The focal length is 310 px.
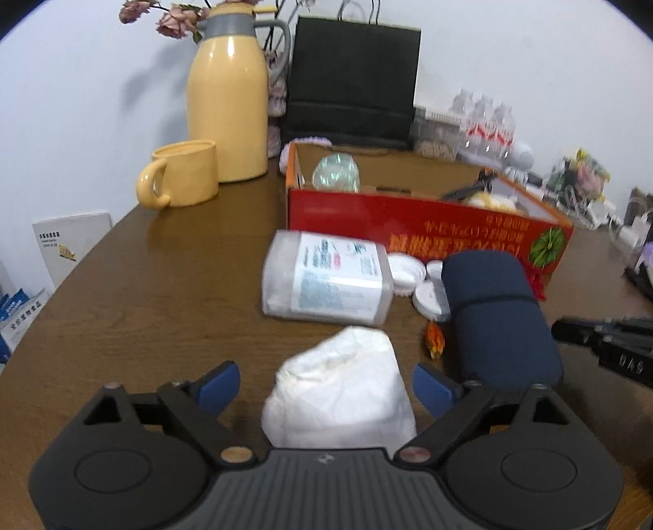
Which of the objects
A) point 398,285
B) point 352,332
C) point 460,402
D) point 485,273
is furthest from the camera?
point 398,285

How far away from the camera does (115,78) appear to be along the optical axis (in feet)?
1.58

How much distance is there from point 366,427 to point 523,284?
161 mm

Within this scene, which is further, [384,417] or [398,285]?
[398,285]

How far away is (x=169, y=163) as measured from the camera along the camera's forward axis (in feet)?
1.05

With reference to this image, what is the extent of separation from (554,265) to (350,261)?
0.28m

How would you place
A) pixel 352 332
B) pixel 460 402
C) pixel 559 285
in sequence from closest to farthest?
pixel 460 402 < pixel 352 332 < pixel 559 285

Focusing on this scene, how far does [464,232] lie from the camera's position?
25.4 centimetres

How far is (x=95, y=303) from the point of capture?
0.21m

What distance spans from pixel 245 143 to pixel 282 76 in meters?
0.21

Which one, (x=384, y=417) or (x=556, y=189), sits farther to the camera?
(x=556, y=189)

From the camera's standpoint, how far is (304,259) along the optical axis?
0.19 m

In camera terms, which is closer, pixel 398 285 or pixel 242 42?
pixel 398 285

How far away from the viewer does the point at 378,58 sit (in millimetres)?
453

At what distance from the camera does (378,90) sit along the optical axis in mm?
496

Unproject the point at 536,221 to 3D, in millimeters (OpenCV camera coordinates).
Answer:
(215, -75, 250)

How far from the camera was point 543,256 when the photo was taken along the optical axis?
0.28 m

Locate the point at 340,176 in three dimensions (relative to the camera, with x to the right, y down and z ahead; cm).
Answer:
(1.7, -14.3, 35.1)

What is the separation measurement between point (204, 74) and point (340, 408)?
1.530 ft

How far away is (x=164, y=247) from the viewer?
0.28m

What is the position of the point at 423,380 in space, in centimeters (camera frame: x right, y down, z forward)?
(4.3, 3.9, 12.6)

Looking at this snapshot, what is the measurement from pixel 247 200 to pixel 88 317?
256 mm

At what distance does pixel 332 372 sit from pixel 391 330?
0.09 m
